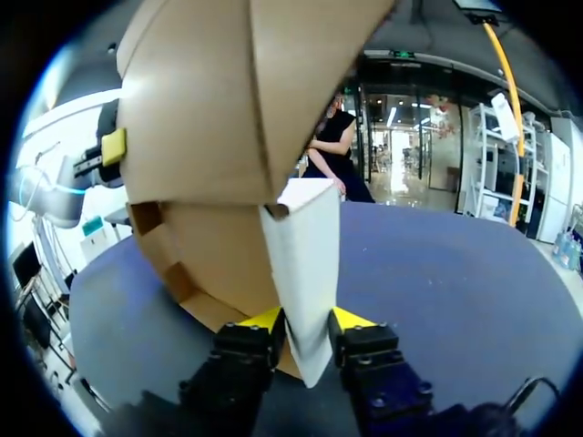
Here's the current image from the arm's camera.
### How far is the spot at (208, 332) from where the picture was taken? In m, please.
around 0.16 m

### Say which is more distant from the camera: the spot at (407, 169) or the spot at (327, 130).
the spot at (407, 169)

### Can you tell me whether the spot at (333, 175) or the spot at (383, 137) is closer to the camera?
the spot at (333, 175)

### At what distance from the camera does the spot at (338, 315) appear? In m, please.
around 0.10 m

